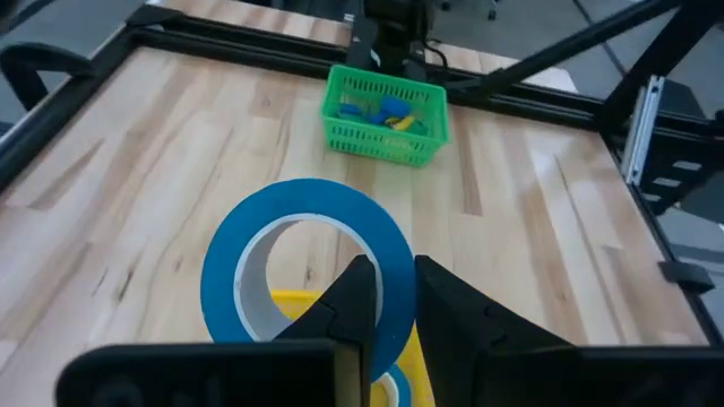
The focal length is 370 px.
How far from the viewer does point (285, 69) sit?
0.539 m

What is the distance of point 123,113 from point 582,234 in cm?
57.2

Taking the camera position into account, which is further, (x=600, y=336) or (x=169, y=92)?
(x=169, y=92)

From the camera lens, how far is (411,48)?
0.518 meters

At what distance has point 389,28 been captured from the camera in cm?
49.1

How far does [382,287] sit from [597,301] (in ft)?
1.271

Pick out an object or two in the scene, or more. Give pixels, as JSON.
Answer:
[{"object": "tape ring", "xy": [395, 282]}]

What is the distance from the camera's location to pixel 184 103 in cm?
46.5

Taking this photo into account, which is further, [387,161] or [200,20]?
[200,20]

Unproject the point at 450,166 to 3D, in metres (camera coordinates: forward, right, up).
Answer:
(0.477, 0.112, 0.052)

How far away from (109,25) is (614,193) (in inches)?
95.41

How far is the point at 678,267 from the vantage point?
427mm

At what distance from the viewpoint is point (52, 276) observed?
1.005 ft

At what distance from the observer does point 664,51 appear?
1.588 ft

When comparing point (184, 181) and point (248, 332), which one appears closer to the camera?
point (248, 332)

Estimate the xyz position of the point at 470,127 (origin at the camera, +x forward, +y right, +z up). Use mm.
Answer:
(537, 155, 117)

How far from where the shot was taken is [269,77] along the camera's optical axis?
1.730 ft

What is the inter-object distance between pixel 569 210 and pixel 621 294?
0.116 meters
